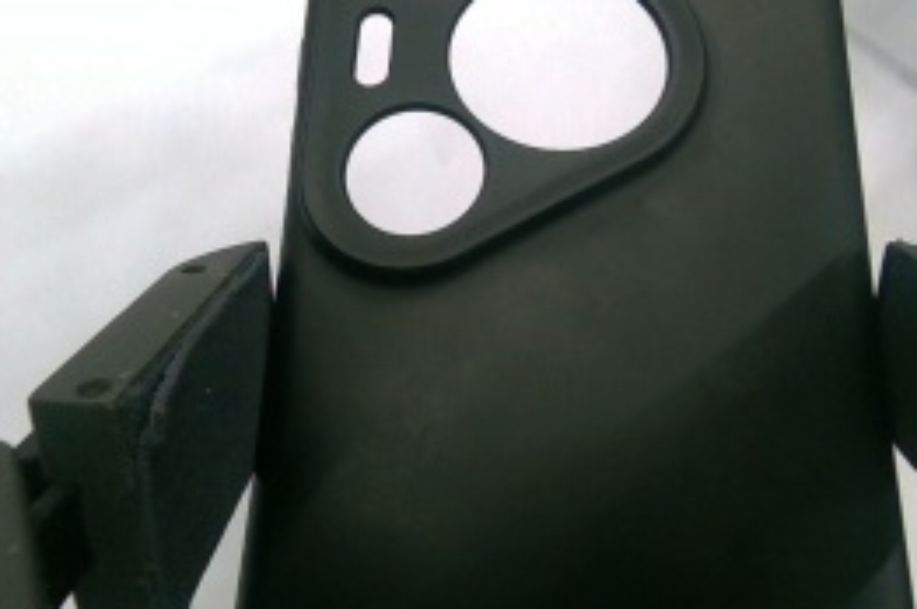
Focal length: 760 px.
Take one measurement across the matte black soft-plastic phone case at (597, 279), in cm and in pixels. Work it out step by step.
True span ≈ 7.0 cm
Endpoints: (280, 277), (868, 281)
Span in the image = √((868 − 280)² + (281 − 277)²) = 588 px
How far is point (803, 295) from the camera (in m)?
0.09
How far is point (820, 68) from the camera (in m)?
0.10
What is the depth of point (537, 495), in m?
0.08
